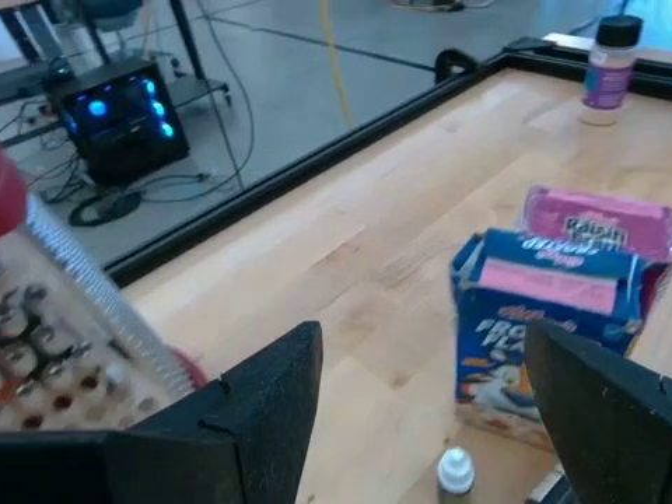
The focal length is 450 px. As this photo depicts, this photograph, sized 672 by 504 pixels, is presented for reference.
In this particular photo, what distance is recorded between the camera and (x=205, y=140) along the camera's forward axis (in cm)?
273.3

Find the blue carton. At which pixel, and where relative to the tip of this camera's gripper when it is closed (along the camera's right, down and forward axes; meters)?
[499, 336], offset (0.055, 0.019, 0.096)

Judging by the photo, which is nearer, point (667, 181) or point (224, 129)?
point (667, 181)

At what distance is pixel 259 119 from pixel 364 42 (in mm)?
1452

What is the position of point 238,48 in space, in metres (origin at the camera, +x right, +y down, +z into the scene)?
(-0.807, -1.711, 3.904)

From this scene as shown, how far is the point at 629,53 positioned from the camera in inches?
18.06

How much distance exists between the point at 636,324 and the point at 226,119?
2982 mm

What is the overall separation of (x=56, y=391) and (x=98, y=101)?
2502 mm

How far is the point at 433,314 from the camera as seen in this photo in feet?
1.104

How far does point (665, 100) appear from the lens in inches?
20.95

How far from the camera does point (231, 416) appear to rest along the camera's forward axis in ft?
0.209

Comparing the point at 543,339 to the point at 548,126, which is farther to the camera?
the point at 548,126

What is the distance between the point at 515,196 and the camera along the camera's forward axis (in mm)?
429

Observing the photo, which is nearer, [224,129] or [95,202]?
[95,202]

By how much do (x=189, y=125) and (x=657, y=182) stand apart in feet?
9.520

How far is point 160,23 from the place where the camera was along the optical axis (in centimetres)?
360.6

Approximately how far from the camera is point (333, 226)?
0.441m

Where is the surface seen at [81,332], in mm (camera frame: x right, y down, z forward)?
(-112, 36, 211)
